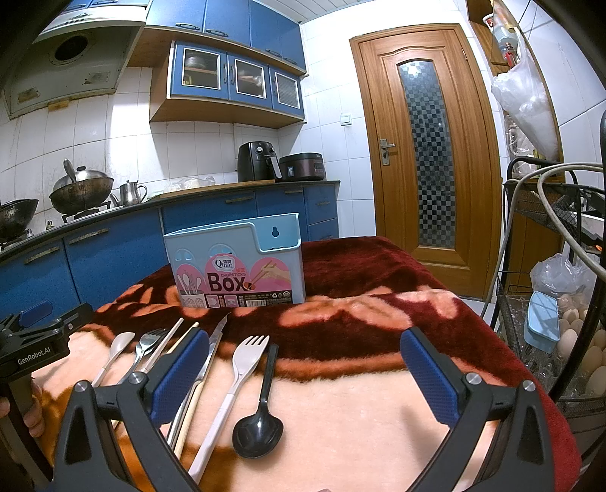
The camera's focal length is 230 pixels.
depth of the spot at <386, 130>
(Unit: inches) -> The depth is 50.3in.
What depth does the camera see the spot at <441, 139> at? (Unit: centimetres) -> Maybe 109.3cm.
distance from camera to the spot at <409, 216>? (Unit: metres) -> Roughly 1.384m from the viewpoint.
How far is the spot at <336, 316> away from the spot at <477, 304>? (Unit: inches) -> Around 56.9in, point to point.
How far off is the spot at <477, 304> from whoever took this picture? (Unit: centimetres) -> Approximately 117.3cm.
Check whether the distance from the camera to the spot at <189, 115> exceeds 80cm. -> yes
